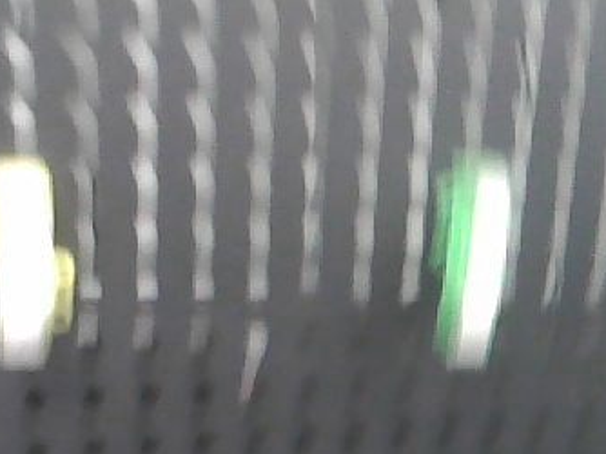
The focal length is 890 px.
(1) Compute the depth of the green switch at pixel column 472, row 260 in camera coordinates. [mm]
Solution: Somewhere near 275 millimeters.
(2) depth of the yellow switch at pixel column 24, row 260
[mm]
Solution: It's about 241 millimeters away.
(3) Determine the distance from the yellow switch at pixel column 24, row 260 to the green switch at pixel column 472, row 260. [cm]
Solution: Roughly 13.0 centimeters in a straight line.
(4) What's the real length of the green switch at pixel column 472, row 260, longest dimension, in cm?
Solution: Approximately 7.5 centimeters.
